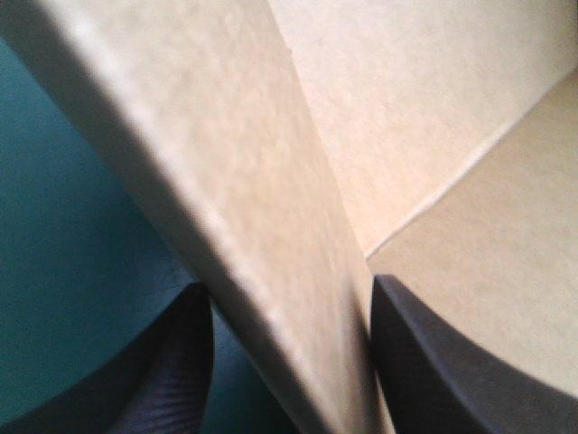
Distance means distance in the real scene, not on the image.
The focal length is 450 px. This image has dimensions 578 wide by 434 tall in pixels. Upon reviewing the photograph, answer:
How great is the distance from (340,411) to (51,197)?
0.652ft

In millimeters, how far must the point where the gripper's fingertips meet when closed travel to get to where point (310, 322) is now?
34

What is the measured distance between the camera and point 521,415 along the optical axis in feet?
0.196

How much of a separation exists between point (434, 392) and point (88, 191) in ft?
0.685

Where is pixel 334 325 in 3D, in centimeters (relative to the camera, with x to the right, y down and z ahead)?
(1.1, 3.0, 10.2)

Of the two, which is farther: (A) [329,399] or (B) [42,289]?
(B) [42,289]

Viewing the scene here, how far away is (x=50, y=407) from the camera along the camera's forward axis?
0.067 m

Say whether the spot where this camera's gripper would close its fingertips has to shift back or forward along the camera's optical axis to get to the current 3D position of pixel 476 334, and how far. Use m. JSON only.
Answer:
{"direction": "forward", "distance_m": 0.053}

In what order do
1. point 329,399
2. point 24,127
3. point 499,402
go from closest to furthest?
1. point 499,402
2. point 329,399
3. point 24,127

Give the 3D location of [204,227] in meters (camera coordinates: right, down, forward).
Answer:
(-0.012, 0.005, 0.064)

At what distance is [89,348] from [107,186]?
0.283 feet

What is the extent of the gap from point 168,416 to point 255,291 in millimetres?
31

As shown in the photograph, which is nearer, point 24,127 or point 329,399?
point 329,399

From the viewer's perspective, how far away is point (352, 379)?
0.102 metres

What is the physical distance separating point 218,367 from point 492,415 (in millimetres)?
219

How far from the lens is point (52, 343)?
0.234 m

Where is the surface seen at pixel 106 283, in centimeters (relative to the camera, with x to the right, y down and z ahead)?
(-9.6, 4.7, 24.0)

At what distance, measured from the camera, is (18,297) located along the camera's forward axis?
0.752ft

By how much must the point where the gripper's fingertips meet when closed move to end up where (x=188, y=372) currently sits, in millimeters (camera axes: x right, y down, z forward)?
(-22, 6, -26)

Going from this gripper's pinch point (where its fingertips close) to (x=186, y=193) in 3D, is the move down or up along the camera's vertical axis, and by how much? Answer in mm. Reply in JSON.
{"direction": "up", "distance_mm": 32}

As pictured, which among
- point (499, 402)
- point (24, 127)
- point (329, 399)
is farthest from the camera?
point (24, 127)

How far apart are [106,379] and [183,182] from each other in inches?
1.53

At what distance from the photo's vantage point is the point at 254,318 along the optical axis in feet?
0.239

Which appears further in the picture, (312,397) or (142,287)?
(142,287)

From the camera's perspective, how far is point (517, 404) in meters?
0.063

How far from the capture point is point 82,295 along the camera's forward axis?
237 millimetres

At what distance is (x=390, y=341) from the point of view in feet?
0.331
